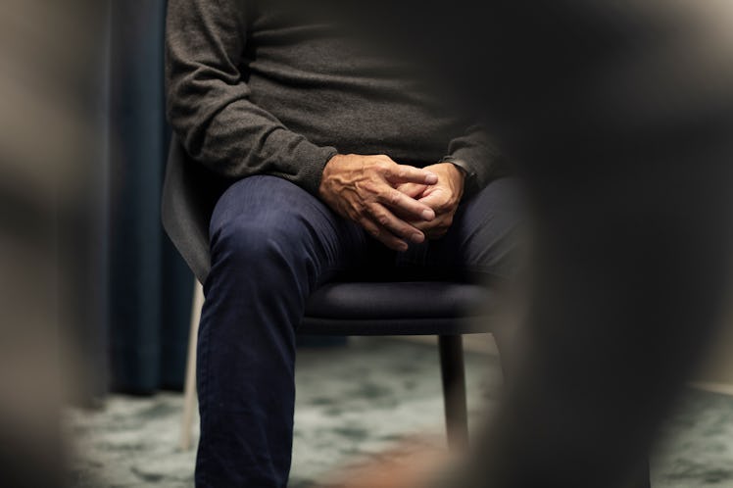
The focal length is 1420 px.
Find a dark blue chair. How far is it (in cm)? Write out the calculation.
Position in the image: (332, 297)
Opposite edges: (162, 215), (462, 353)
Span in the image = sqrt((462 - 162)^2 + (353 - 215)^2) = 330 px
Physical span ≈ 64.9 cm
Depth = focal length * physical span / span in the image = 1420 * 64.9 / 330 = 279.3 cm
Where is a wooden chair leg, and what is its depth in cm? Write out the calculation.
Position in the image: (191, 369)
Opposite edges: (185, 450), (197, 281)
Span in the image = sqrt((197 - 185)^2 + (450 - 281)^2) = 169 px
Physical span ≈ 45.2 cm
Depth = focal length * physical span / span in the image = 1420 * 45.2 / 169 = 379.8 cm
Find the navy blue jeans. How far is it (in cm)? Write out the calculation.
Position in the image: (275, 296)
Opposite edges: (196, 461), (511, 181)
Span in the image = sqrt((511 - 196)^2 + (461 - 181)^2) = 421 px
Physical span ≈ 77.8 cm
Depth = focal length * physical span / span in the image = 1420 * 77.8 / 421 = 262.4 cm
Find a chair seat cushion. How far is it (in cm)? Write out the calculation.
Position in the image: (397, 309)
Opposite edges: (307, 311), (491, 307)
Span in the image = sqrt((491 - 307)^2 + (311 - 307)^2) = 184 px
Physical span ≈ 36.1 cm
Depth = focal length * physical span / span in the image = 1420 * 36.1 / 184 = 278.6 cm
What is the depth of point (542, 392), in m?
1.330
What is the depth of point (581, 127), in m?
1.306
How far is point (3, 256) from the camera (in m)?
1.353
